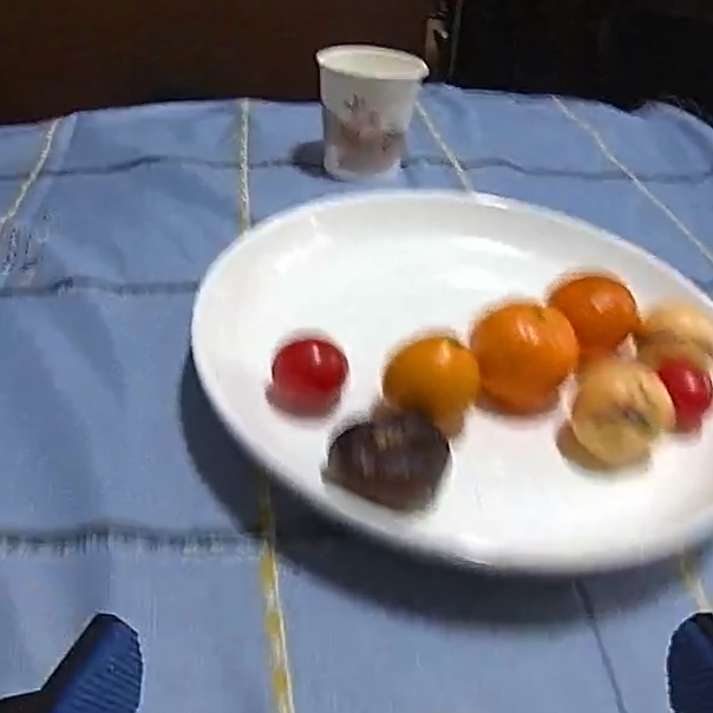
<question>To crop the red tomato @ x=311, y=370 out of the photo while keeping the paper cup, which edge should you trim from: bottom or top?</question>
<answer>Bottom</answer>
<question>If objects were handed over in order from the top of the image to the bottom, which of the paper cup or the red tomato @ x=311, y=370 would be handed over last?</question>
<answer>The red tomato</answer>
